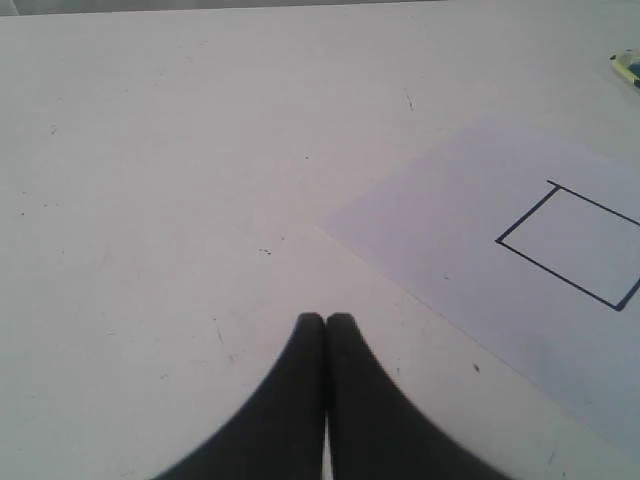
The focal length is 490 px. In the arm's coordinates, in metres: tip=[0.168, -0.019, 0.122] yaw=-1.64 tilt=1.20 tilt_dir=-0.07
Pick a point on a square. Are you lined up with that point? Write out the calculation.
Square: pixel (575, 245)
Where the gripper would land if lowered straight down: below the image
Offset right in the image ~ 0.163 m
Offset up in the image ~ 0.159 m
Image right, in the arm's axes = (cos(yaw), sin(yaw)) = (cos(-1.64), sin(-1.64)) = (-0.069, -0.998)
Image up, in the arm's axes = (-sin(yaw), cos(yaw)) = (0.998, -0.069)
Move = offset right * image right + offset up * image up = 0.163 * (-0.069, -0.998) + 0.159 * (0.998, -0.069) = (0.147, -0.174) m
Target = tip + move = (0.168, -0.019) + (0.147, -0.174) = (0.315, -0.193) m
Length of the move = sqrt(0.147**2 + (-0.174)**2) = 0.228 m
Lined up (within 0.02 m)? 0.228 >= 0.02, so no
